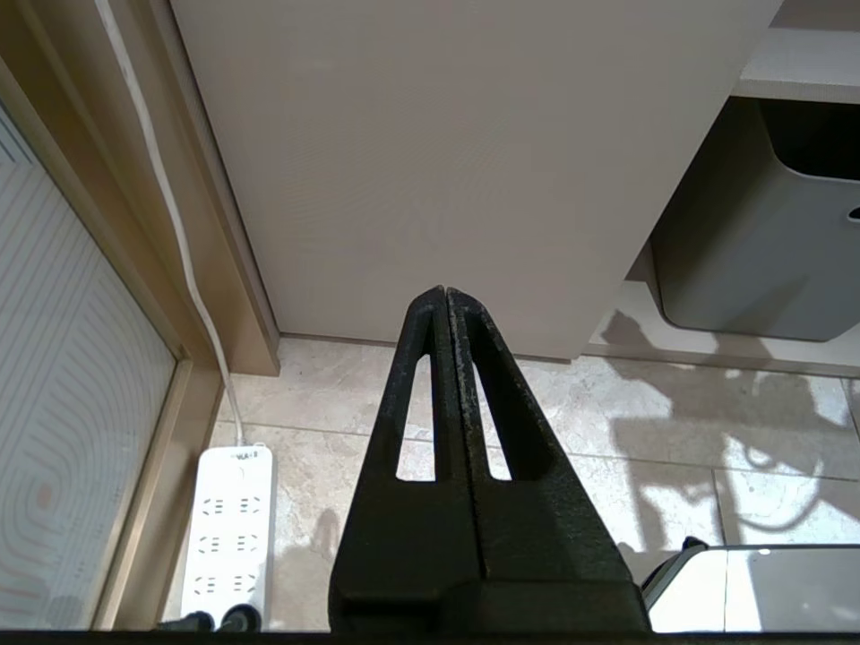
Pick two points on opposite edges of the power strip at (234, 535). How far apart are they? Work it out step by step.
Real size ≈ 9.5 cm
Endpoints: (189, 532), (271, 538)
Apparent size = √((271 - 189)² + (538 - 532)²) = 82 px
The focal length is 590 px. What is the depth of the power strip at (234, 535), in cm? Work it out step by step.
Distance = focal length · real size / apparent size = 590 · 9.5 / 82 = 68.4 cm
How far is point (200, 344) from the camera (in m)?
0.701
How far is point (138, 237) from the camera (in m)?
0.532
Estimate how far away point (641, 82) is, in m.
0.427
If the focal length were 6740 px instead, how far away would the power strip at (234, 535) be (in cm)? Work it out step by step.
Distance = focal length · real size / apparent size = 6740 · 9.5 / 82 = 780.9 cm
